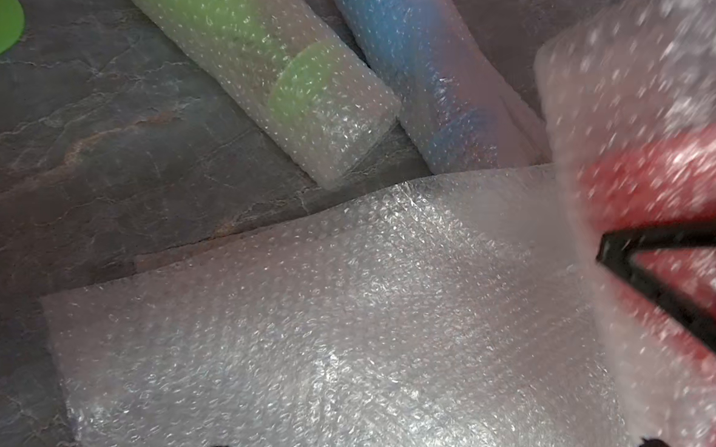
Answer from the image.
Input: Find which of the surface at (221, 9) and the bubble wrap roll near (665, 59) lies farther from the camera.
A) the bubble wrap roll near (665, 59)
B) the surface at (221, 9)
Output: B)
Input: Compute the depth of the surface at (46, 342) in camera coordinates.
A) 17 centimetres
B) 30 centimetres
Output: B)
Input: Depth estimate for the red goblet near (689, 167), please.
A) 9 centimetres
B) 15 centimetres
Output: B)
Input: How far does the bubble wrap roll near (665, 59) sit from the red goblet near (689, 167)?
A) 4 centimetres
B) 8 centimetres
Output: A)
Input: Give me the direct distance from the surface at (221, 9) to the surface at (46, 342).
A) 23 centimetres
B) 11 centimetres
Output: A)
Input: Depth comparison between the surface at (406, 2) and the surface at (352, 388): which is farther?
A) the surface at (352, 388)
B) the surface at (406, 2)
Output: B)
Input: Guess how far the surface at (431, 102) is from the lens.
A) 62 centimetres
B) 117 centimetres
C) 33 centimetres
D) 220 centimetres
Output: C)
